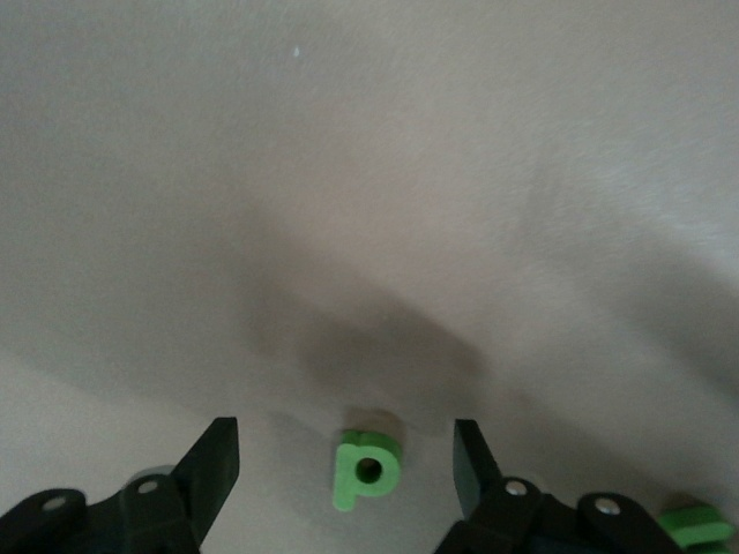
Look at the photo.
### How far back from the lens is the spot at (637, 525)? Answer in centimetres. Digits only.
9

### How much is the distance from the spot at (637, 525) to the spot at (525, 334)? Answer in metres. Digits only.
0.07

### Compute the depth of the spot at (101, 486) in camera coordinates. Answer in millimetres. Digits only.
184

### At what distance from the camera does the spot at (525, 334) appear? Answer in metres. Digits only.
0.15

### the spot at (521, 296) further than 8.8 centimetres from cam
yep

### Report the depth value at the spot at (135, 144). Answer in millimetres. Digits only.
140

